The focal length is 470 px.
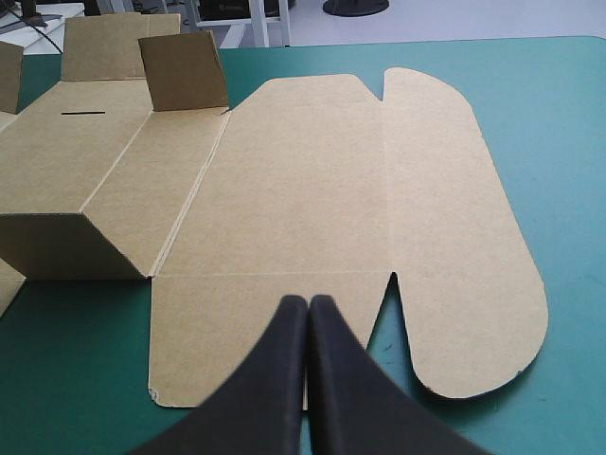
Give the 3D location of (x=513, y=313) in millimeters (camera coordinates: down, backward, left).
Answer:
(70, -308, -139)

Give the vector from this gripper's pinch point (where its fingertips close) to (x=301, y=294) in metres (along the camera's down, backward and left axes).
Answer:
(0.031, -0.208, 0.002)

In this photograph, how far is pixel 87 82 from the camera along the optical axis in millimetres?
657

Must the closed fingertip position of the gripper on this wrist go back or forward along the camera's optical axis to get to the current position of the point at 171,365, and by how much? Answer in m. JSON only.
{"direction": "forward", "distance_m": 0.172}

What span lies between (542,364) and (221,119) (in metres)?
0.40

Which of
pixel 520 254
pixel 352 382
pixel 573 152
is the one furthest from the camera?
pixel 573 152

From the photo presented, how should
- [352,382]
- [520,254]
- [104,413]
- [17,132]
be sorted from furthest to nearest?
[17,132]
[520,254]
[104,413]
[352,382]

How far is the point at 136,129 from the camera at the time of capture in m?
0.54

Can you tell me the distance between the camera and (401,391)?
78 millimetres

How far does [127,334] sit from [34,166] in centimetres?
26.7

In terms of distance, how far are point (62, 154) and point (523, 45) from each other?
0.61 meters

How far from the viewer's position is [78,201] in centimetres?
43.4

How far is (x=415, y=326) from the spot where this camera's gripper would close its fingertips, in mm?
202

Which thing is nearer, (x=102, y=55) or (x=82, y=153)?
(x=82, y=153)

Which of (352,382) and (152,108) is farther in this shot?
(152,108)

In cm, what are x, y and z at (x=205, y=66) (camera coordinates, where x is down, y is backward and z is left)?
(-15.9, -53.7, 11.0)

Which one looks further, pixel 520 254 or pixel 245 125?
pixel 245 125

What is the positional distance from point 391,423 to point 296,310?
43 mm

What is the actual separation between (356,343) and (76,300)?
311 millimetres

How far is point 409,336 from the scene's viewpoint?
29.5cm

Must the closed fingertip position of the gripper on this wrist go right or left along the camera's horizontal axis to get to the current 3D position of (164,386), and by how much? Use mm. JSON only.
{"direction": "left", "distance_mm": 84}

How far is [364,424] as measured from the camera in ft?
0.22

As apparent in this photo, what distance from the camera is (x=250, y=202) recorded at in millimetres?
420

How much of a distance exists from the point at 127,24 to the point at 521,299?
59.7cm

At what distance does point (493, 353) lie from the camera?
286 mm

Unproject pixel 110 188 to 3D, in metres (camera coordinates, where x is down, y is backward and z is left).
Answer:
(-0.017, -0.452, 0.184)

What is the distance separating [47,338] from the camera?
0.32m
